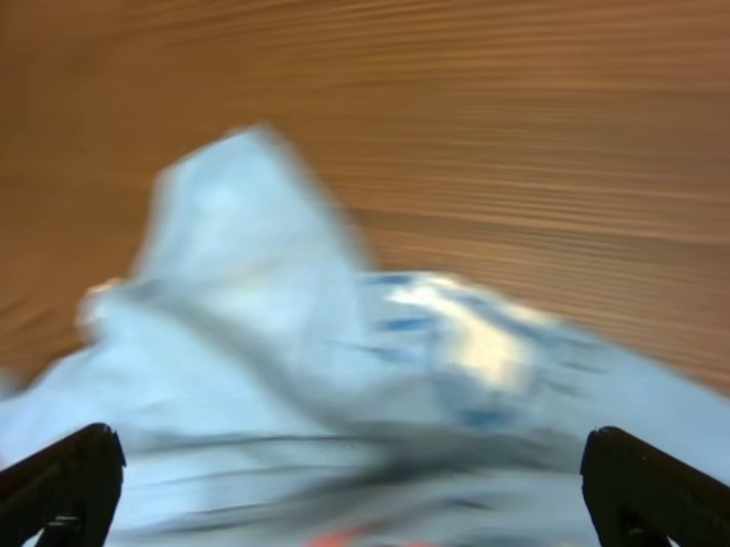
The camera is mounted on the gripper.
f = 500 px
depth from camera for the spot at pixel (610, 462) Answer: about 9 cm
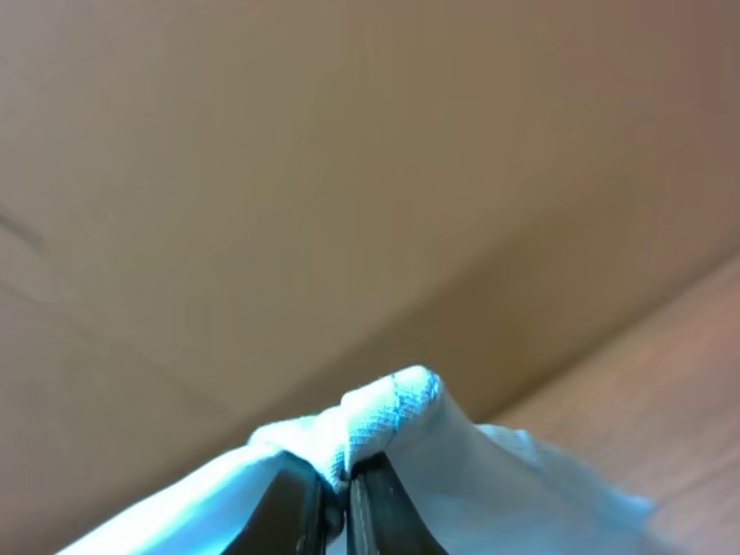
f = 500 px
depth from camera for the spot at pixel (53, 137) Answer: about 31 cm
